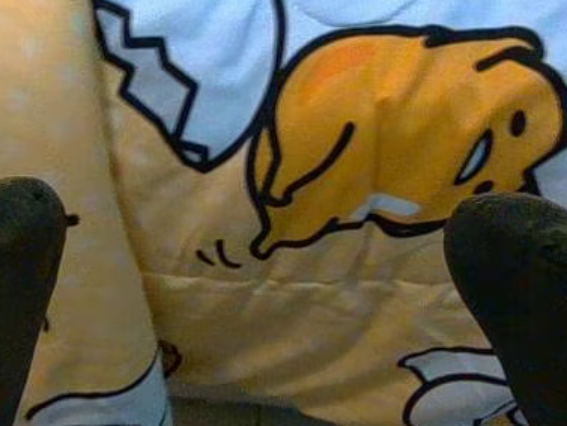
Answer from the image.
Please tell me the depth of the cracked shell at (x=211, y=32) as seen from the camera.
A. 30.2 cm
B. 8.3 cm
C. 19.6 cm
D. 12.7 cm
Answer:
A. 30.2 cm
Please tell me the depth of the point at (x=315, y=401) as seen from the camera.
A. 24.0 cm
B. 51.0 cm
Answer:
B. 51.0 cm
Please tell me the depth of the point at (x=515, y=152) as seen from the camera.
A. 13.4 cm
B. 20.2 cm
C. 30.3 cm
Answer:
C. 30.3 cm
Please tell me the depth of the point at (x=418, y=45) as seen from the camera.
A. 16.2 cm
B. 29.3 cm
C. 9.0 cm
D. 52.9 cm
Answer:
B. 29.3 cm
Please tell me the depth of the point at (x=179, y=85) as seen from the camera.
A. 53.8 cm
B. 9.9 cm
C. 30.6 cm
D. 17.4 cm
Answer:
C. 30.6 cm
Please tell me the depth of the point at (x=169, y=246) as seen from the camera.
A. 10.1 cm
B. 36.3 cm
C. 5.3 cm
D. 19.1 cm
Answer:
B. 36.3 cm
